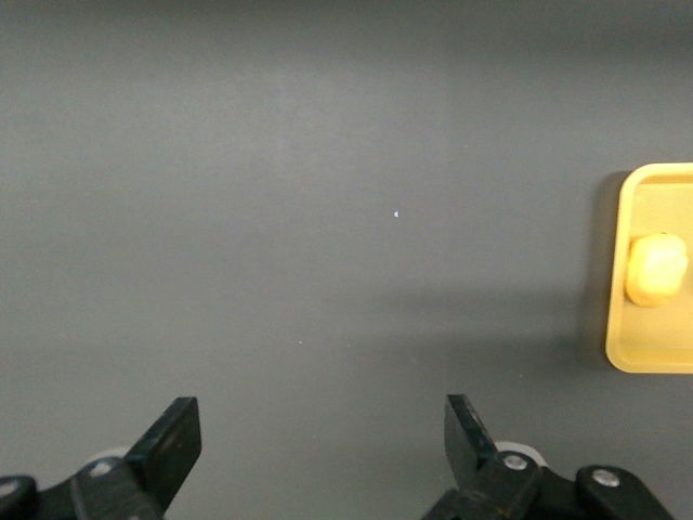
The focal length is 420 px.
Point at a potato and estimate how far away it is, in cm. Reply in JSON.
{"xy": [656, 270], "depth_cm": 48.8}
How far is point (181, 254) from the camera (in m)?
0.57
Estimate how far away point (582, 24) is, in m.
0.49
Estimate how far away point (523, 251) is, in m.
0.55
